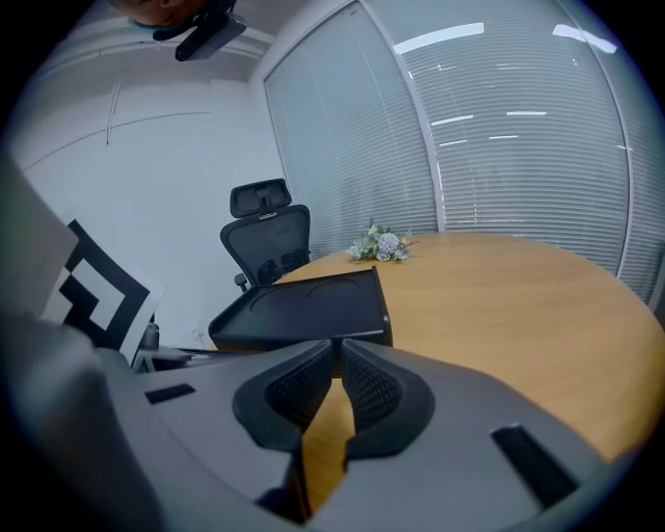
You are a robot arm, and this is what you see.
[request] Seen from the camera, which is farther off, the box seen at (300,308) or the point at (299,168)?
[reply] The point at (299,168).
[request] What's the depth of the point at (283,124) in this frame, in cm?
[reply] About 92.8 centimeters.
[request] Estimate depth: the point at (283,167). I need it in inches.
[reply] About 43.9 inches.
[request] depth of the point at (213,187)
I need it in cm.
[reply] About 91.5 centimeters.
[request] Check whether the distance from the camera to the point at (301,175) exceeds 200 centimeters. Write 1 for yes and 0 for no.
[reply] 0
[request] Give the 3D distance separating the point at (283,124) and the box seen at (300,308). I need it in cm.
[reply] About 141.7 centimeters.
